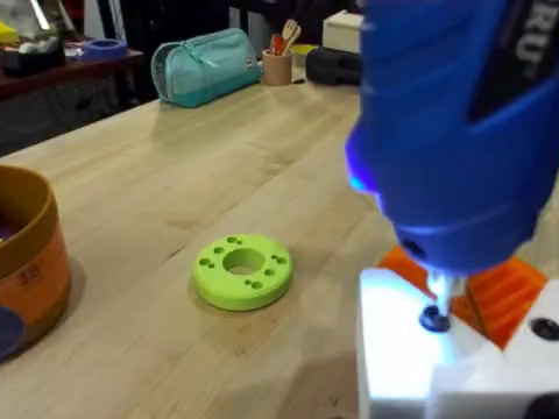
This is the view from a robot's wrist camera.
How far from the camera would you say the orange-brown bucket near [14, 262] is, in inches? 11.0
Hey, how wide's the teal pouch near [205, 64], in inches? 4.5
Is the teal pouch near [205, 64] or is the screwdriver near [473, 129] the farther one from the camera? teal pouch
